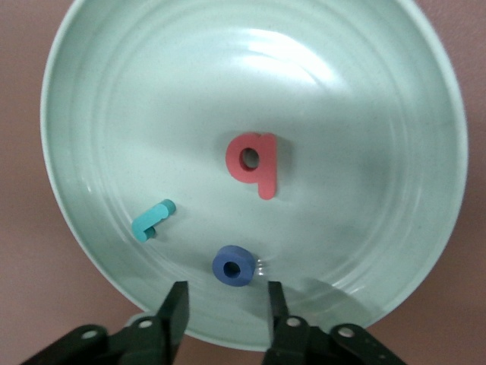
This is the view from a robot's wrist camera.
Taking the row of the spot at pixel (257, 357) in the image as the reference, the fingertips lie above it.
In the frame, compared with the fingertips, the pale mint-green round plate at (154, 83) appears higher.
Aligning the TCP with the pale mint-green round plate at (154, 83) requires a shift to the left.
